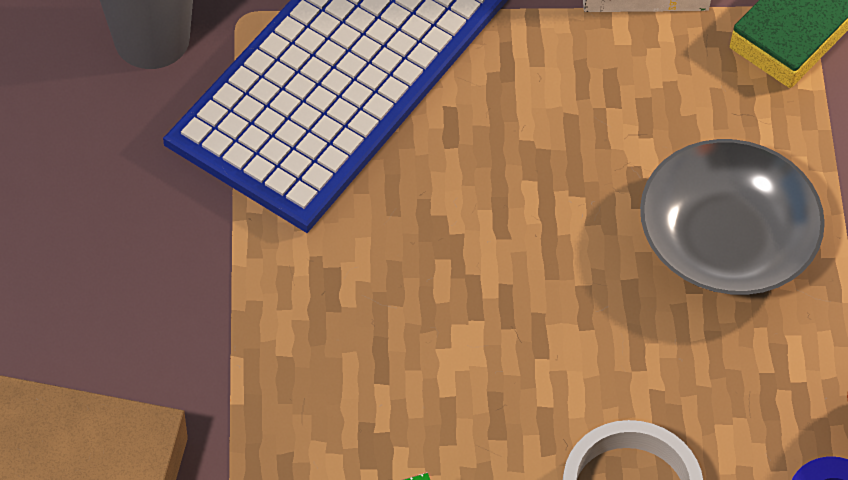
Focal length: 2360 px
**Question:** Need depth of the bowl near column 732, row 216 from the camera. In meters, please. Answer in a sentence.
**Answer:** The distance from the camera to the bowl near column 732, row 216 comes out to 1.71 m.

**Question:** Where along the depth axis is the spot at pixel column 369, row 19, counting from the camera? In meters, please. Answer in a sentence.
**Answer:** The depth of the spot at pixel column 369, row 19 is 1.78 m.

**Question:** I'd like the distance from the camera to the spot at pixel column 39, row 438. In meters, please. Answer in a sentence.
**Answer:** The range from the camera to the spot at pixel column 39, row 438 is 1.56 m.

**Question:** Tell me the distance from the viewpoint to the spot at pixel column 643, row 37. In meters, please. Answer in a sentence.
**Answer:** The range from the camera to the spot at pixel column 643, row 37 is 1.80 m.

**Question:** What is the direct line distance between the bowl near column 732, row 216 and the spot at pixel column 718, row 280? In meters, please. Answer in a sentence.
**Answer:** The spot at pixel column 718, row 280 lies at a distance from the bowl near column 732, row 216 of about 0.06 m.

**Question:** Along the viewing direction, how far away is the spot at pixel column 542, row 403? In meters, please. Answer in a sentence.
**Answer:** From the lens, the spot at pixel column 542, row 403 is about 1.63 m away.

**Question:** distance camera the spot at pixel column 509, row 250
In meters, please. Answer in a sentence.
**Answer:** The camera is separated from the spot at pixel column 509, row 250 by 1.69 m.

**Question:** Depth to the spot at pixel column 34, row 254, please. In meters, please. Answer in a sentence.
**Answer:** In camera coordinates, the spot at pixel column 34, row 254 has a depth of 1.68 m.

